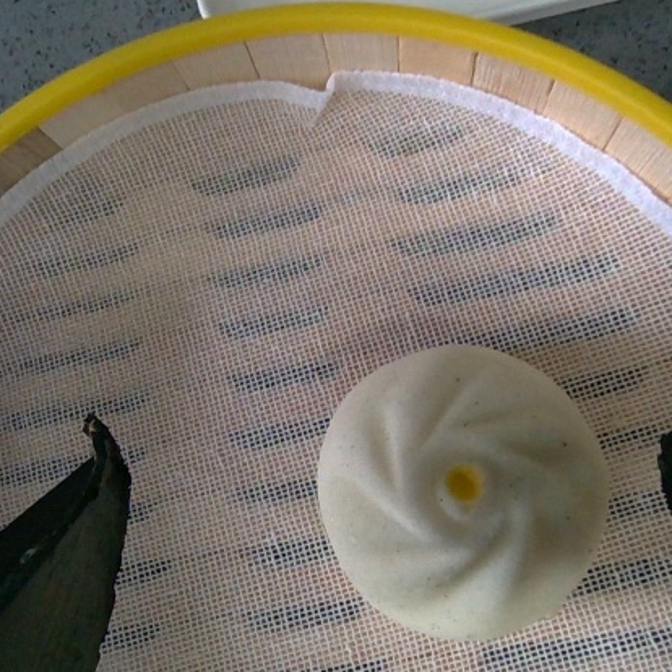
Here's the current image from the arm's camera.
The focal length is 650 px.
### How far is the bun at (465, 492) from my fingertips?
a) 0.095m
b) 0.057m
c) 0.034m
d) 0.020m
d

